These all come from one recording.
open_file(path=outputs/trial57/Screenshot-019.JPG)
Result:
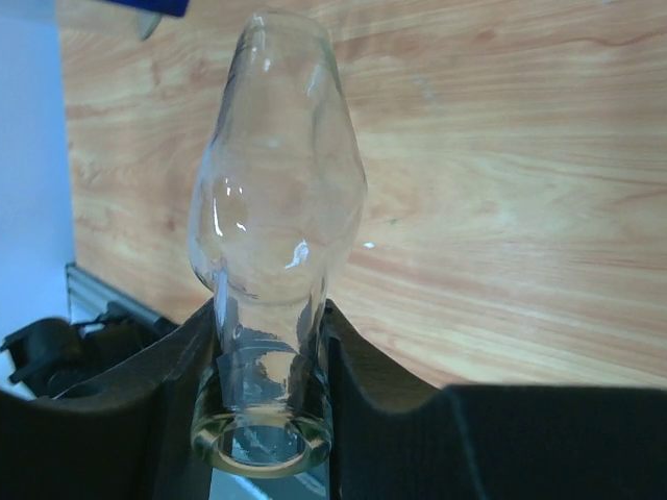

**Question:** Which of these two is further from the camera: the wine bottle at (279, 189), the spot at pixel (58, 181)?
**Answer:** spot at pixel (58, 181)

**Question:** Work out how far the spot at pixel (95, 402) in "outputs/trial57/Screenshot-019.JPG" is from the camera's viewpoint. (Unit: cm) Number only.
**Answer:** 5.7

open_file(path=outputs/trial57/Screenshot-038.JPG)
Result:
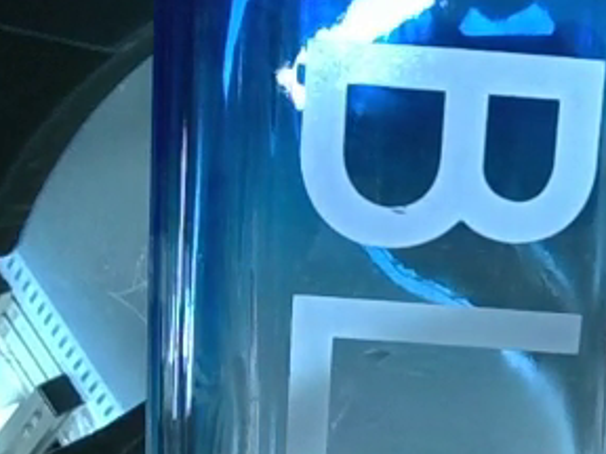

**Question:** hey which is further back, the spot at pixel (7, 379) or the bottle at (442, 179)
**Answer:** spot at pixel (7, 379)

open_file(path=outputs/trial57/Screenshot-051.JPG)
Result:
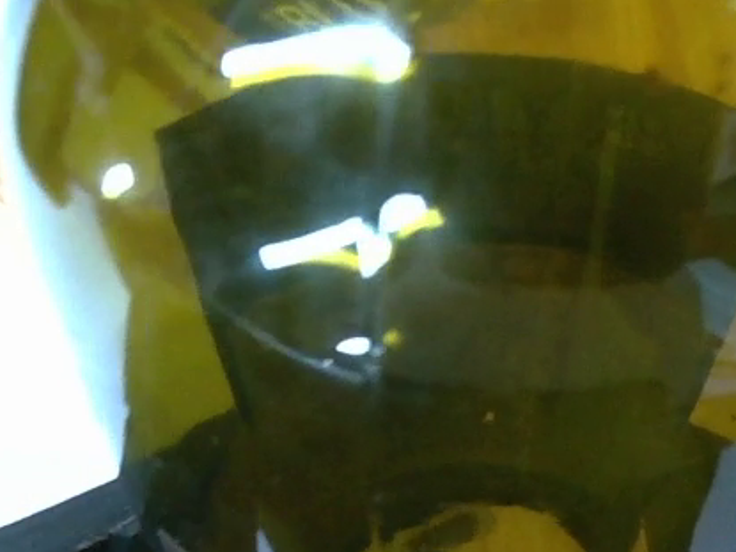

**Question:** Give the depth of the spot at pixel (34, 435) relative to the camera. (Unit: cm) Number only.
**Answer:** 61.0

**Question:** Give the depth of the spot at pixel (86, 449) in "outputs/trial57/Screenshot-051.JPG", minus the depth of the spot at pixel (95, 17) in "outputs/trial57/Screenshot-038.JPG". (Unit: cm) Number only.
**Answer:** 45.1

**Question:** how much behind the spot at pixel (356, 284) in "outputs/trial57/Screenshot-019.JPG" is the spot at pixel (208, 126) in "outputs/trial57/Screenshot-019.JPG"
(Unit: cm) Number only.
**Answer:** 9.4

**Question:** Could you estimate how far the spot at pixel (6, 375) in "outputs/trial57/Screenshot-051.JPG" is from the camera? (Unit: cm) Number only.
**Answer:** 60.4

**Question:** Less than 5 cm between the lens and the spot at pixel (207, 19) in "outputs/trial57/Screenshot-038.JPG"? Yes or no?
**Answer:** No.

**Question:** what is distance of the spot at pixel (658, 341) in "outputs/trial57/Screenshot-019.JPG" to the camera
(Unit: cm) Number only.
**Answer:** 20.8

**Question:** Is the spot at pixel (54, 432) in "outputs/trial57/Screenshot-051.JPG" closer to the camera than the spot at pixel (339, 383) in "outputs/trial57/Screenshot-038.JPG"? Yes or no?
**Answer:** No.

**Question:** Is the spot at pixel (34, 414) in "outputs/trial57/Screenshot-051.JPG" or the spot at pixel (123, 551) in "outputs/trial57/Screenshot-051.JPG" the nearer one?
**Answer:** spot at pixel (123, 551) in "outputs/trial57/Screenshot-051.JPG"

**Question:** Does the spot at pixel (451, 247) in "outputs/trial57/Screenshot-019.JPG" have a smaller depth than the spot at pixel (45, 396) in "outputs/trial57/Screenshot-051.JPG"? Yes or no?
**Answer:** Yes.

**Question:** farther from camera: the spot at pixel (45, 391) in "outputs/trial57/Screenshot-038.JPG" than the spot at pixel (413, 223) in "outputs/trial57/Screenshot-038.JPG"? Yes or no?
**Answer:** Yes.

